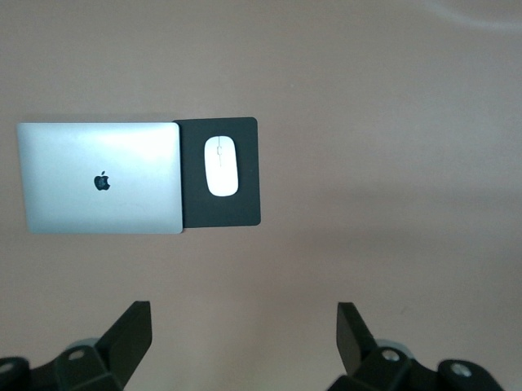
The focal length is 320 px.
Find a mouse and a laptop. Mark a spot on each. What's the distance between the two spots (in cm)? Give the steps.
Mouse: pixel (220, 147), depth ≈ 60.1 cm
Laptop: pixel (96, 178), depth ≈ 60.3 cm
Offset across the image ≈ 24.6 cm
Depth offset = 60.3 − 60.1 = 0.2 cm
Straight-line distance = √(offset across the image² + depth offset²) = √(24.6² + 0.2²) = 24.6 cm
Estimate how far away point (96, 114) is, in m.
0.59
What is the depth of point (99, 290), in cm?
63.9
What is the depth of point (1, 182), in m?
0.61
